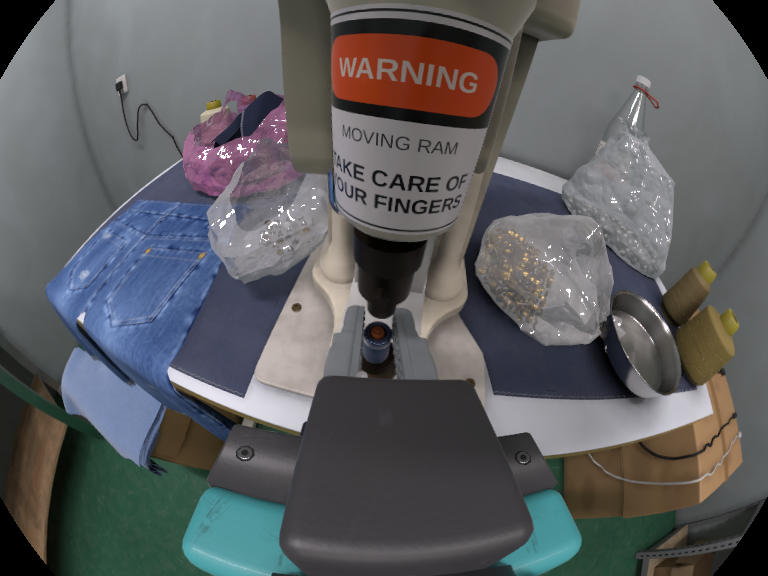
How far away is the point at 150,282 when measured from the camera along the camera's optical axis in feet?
0.758

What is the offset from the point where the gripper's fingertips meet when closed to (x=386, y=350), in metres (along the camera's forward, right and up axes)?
(-0.007, 0.005, -0.019)

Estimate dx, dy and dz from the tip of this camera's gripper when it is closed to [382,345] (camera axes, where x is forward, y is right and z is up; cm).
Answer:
(-1.6, 0.3, -1.4)

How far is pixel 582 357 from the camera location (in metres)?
0.222

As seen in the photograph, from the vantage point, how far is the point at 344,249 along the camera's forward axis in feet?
0.736

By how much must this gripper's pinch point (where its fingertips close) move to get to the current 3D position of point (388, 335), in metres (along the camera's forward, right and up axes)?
(-0.013, 0.006, -0.009)

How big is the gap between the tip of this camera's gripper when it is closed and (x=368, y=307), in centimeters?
3.8

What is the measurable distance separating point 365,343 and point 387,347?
1.4cm

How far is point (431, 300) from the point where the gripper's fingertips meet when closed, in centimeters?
7.8

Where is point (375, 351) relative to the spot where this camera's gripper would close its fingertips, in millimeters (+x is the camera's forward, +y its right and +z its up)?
(-12, -2, -19)

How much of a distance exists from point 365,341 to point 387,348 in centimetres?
1.5

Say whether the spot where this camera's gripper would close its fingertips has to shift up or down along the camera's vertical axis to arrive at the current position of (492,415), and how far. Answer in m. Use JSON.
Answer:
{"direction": "down", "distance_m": 0.084}

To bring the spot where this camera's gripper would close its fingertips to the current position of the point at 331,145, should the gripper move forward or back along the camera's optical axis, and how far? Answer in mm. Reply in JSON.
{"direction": "back", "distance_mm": 68}

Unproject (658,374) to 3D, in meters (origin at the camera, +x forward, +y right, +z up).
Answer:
(0.191, 0.352, -0.111)

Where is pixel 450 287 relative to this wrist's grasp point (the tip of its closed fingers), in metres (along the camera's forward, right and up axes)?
(0.061, 0.062, 0.020)

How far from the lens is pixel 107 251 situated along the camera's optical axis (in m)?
0.258

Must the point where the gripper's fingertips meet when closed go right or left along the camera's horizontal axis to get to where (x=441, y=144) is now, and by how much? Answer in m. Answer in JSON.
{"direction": "right", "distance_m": 0.017}

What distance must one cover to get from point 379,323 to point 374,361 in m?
0.027

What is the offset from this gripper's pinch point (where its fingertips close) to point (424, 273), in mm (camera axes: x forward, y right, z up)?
(51, 37, 32)

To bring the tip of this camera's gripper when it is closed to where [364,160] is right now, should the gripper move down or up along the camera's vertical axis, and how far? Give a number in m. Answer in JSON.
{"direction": "up", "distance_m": 0.051}
